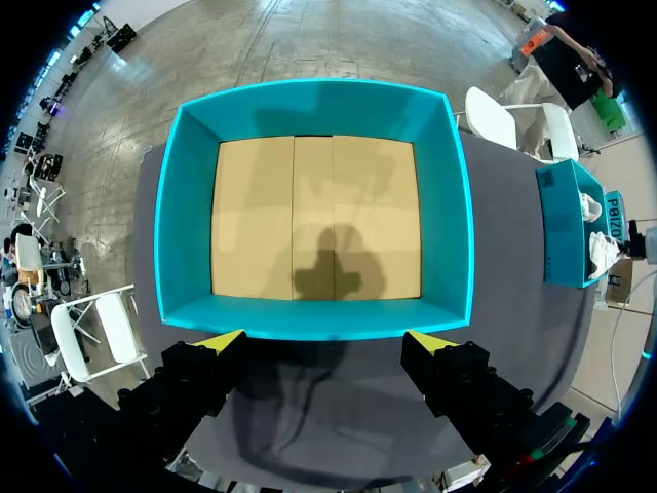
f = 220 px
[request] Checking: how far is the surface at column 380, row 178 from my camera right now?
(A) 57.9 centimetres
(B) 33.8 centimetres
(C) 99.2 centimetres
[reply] (B)
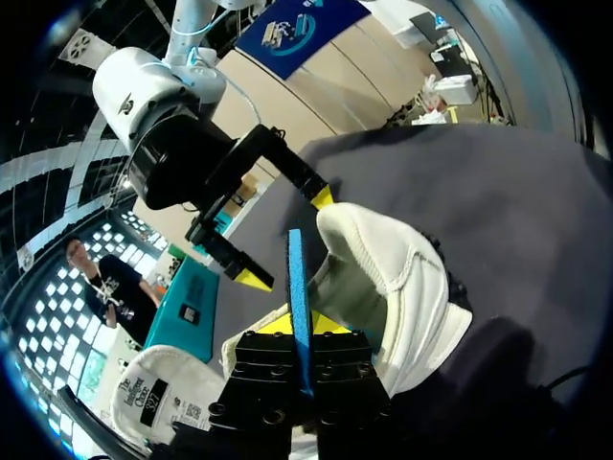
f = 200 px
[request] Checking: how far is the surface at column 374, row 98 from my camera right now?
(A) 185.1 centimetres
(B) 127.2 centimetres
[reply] (A)
